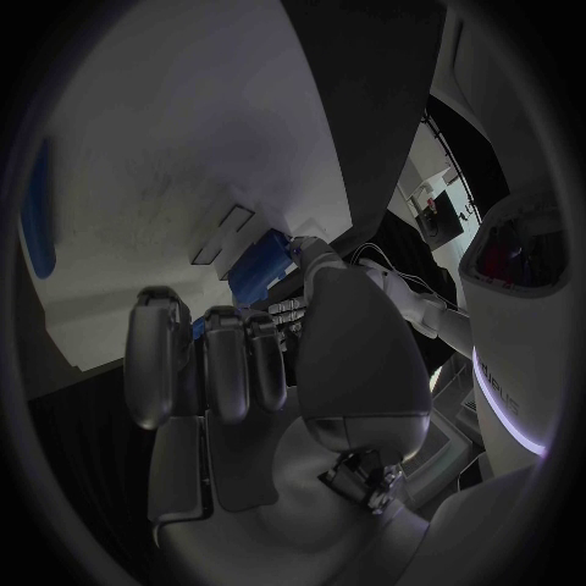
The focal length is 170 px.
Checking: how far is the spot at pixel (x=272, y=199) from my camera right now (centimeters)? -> Roughly 11.9 cm.
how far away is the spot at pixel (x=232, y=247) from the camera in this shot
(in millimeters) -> About 120 mm.
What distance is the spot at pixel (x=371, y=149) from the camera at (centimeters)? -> It's about 12.3 cm away.
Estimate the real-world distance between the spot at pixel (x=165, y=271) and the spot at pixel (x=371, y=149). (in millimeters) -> Somewhere around 205 mm.
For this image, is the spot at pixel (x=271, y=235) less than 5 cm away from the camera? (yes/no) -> no
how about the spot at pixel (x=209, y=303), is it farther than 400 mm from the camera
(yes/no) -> no
